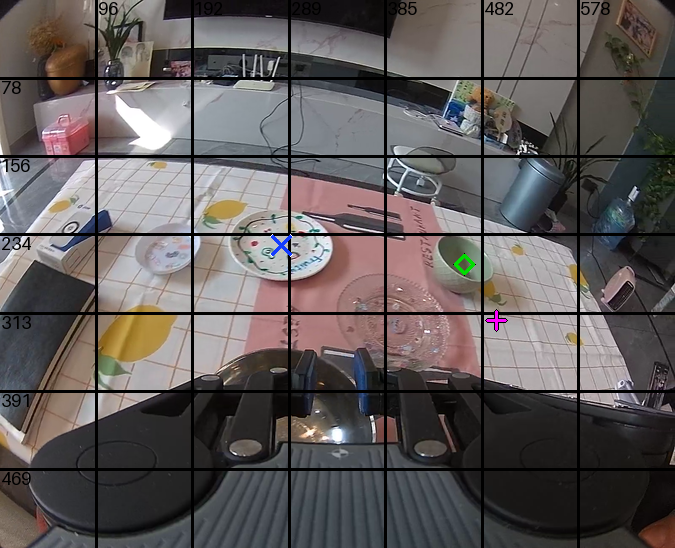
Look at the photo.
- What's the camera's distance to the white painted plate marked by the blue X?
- Approx. 435 mm
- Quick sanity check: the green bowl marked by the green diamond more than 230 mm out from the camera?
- Yes
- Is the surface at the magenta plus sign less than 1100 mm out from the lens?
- Yes
